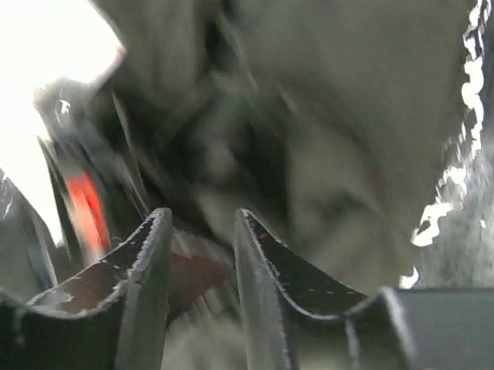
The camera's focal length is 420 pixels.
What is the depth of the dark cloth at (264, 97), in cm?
22.2
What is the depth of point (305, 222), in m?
0.225
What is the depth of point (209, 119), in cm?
24.5
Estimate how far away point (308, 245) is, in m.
0.225
